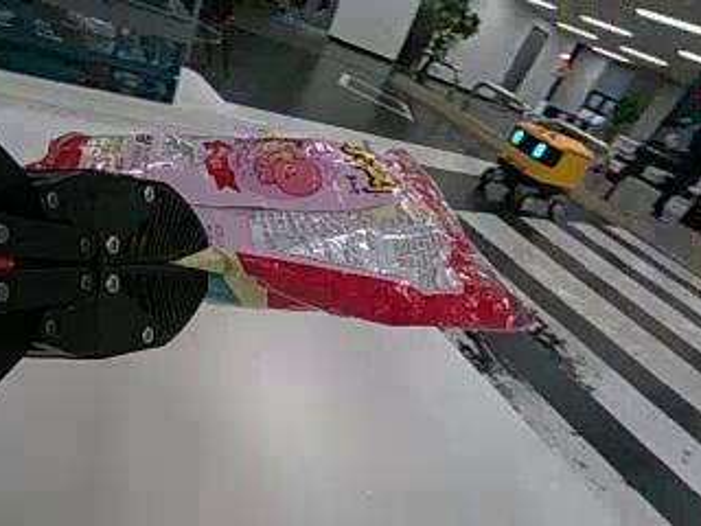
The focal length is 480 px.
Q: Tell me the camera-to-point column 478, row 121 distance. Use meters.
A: roughly 7.63 meters
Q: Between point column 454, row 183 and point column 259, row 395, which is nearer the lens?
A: point column 259, row 395
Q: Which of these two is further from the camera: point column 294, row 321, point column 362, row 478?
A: point column 294, row 321
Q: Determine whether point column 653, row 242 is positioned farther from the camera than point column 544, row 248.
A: yes
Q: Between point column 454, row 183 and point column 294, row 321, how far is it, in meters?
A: roughly 4.06 meters
